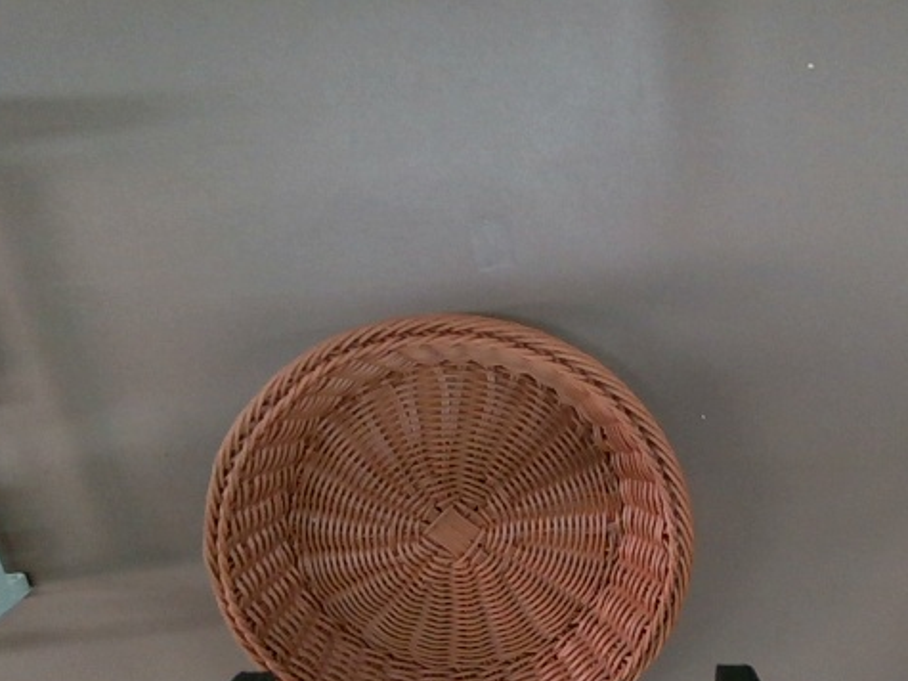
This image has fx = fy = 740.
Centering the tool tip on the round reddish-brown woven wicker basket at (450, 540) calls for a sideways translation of 51mm to the left.
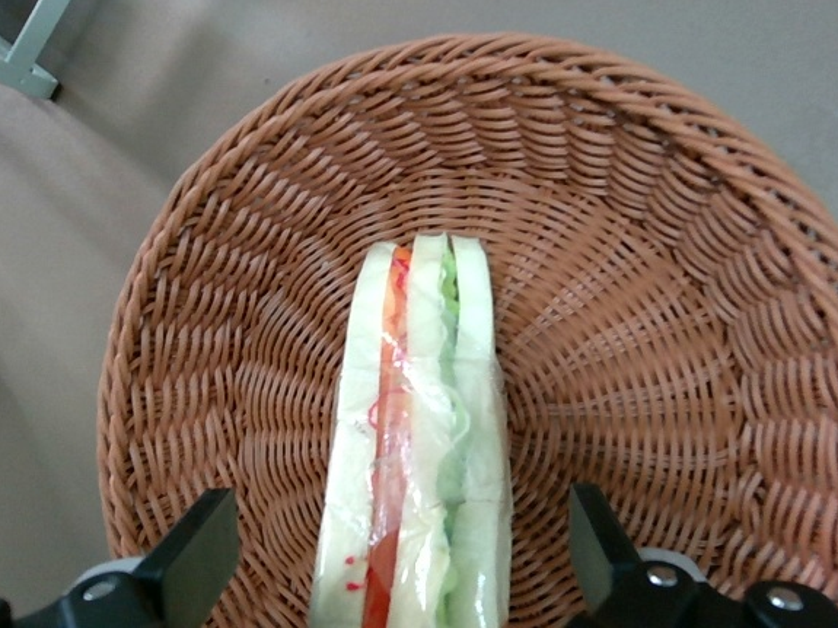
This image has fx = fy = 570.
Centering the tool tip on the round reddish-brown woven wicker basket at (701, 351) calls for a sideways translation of 113mm to the right.
